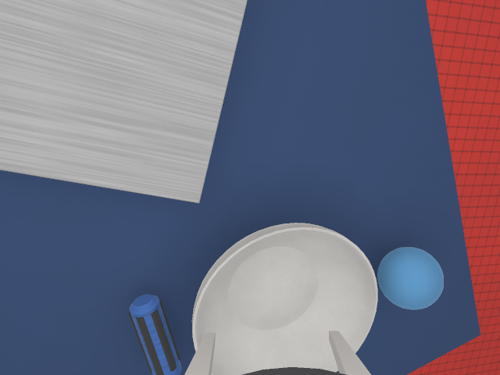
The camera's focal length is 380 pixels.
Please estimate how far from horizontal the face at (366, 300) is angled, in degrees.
76
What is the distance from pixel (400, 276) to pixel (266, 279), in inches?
3.2
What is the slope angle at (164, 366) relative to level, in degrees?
8
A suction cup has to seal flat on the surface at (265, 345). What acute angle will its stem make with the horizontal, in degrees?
56
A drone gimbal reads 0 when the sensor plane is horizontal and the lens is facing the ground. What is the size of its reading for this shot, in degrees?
22
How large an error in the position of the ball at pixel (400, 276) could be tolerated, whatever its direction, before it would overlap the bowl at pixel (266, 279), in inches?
0.5
